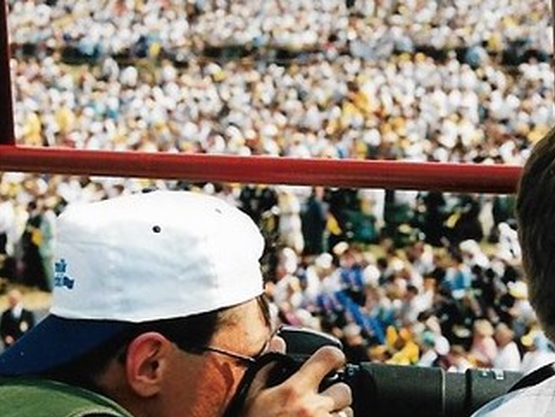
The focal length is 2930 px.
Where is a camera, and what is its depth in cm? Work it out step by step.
Pixel: (400, 393)
Edges: (276, 362), (497, 398)
Apparent size = sqrt((497 - 276)**2 + (398 - 362)**2) = 224 px
Actual size ~ 19.1 cm
Depth = focal length * actual size / apparent size = 2930 * 19.1 / 224 = 249.8 cm
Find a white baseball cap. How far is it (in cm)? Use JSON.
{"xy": [137, 271], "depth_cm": 242.0}
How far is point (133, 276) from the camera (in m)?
2.420
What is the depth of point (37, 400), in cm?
234.5
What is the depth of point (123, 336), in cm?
243.1
